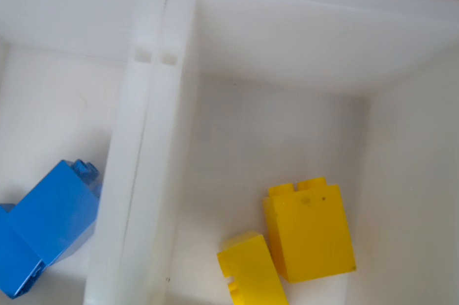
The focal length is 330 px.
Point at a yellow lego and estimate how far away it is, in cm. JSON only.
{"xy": [258, 296], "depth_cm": 15.5}
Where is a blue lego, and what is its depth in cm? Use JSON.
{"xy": [32, 233], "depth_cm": 16.2}
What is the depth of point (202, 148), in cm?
19.2
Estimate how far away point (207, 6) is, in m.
0.129
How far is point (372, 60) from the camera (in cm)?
14.6
